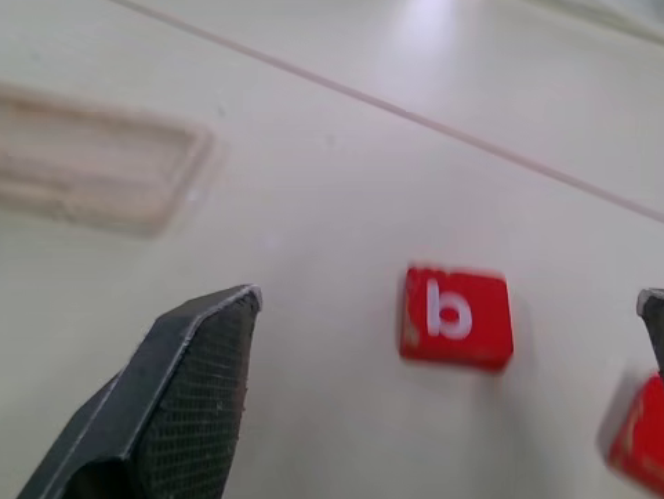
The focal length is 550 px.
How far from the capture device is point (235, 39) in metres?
0.269

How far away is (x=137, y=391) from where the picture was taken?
2.55 inches

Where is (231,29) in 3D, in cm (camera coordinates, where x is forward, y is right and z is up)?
(27.5, -5.0, 10.9)

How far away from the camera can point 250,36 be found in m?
0.273

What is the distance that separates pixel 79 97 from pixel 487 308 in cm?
17.3

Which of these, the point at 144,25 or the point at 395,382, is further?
the point at 144,25

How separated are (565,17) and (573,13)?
0.042 ft

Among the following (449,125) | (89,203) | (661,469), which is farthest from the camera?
(449,125)

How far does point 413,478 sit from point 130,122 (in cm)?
16.3

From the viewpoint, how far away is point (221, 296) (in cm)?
9.4

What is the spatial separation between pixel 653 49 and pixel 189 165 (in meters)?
0.299

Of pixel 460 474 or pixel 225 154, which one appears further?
pixel 225 154

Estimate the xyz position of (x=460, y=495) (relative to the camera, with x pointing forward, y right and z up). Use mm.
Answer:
(121, 29, -56)

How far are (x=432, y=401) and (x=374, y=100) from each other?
0.151 metres

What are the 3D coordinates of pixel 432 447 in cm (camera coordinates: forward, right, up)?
(12.9, 2.4, -4.8)

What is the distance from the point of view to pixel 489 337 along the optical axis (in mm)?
146

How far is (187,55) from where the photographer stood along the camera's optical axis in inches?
9.89

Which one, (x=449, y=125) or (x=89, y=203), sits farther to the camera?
(x=449, y=125)

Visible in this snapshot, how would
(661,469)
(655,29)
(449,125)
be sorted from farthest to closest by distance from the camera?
(655,29), (449,125), (661,469)

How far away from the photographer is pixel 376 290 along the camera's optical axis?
0.162m

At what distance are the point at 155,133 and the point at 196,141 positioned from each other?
16mm

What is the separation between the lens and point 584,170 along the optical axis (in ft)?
0.738

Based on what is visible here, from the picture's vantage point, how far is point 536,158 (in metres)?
0.227
